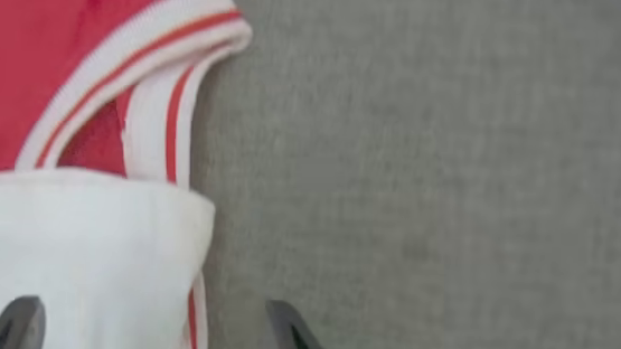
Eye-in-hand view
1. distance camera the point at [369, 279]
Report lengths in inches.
6.5 in.
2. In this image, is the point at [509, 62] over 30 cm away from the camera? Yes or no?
No.
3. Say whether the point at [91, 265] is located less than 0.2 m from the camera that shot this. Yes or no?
Yes.
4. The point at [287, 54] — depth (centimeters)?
17.8 cm.
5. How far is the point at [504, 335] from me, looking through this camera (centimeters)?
16.4 cm.
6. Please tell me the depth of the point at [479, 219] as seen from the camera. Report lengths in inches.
6.7 in.
